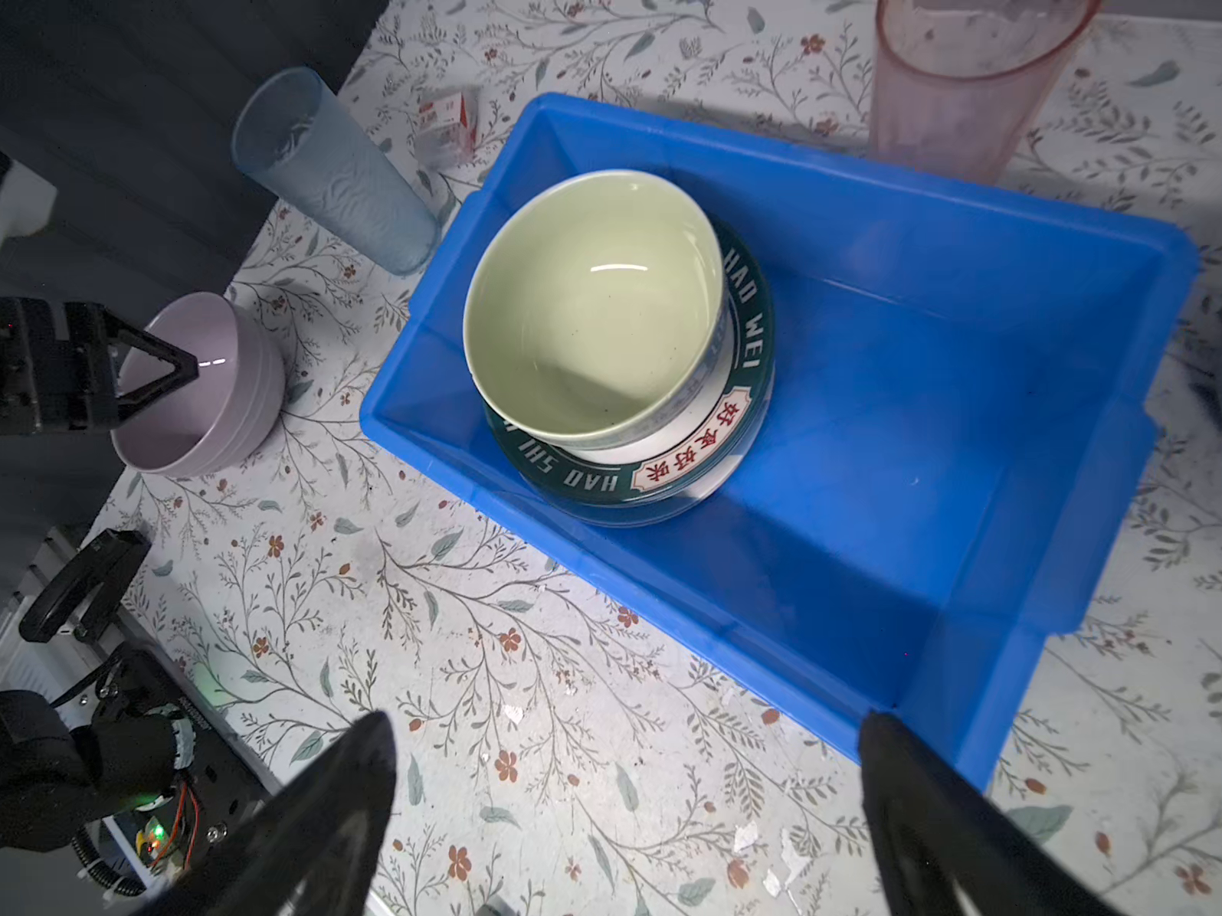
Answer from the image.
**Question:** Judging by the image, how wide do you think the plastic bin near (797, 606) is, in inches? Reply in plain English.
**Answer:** The true width of the plastic bin near (797, 606) is 9.4 inches.

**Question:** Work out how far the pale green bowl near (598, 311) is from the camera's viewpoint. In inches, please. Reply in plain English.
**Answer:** Measured from the camera, the pale green bowl near (598, 311) is 13.9 inches away.

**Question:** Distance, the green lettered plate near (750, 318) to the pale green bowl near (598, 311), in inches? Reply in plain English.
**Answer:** The estimated distance from the pale green bowl near (598, 311) to the green lettered plate near (750, 318) is 4.1 inches.

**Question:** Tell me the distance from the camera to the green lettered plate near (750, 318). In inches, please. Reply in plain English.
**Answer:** Looking through the camera, the green lettered plate near (750, 318) is about 12.5 inches away.

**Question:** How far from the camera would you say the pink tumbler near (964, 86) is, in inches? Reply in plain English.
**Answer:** The pink tumbler near (964, 86) sits 8.3 inches from the camera.

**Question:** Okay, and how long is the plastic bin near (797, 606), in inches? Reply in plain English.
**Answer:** The object referred to as the plastic bin near (797, 606) is roughly 14.6 inches long.

